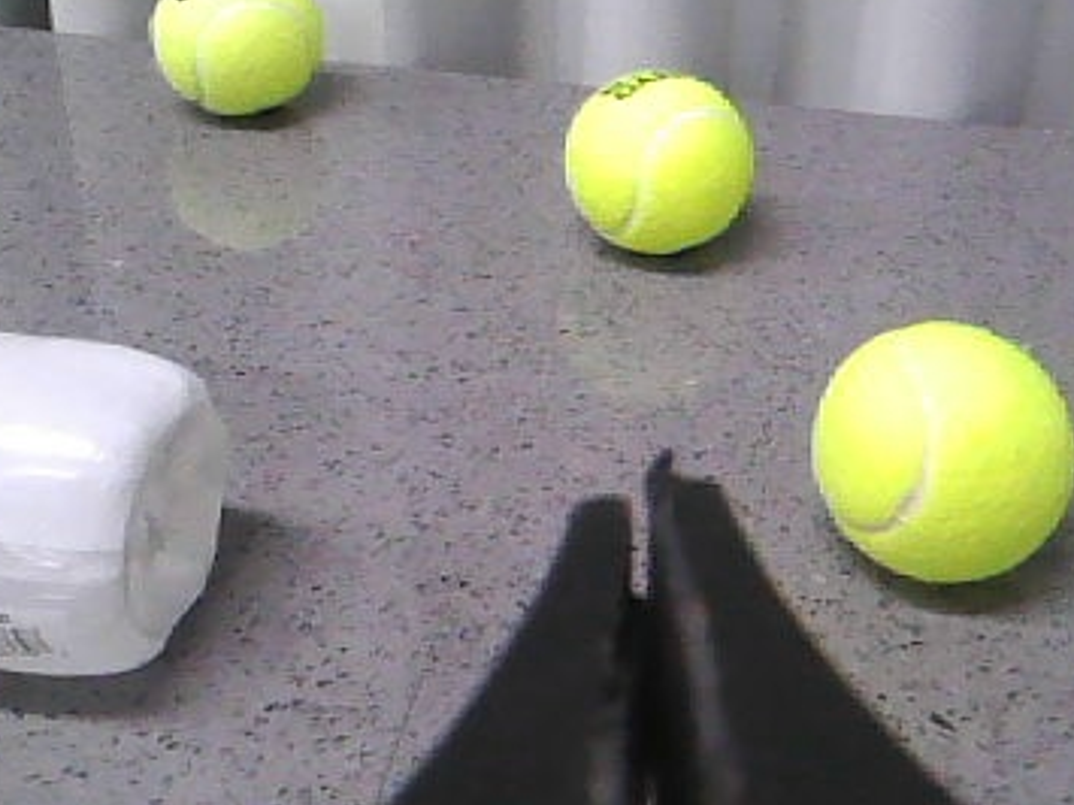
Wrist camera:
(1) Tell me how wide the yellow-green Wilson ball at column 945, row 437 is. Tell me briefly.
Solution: 2.5in
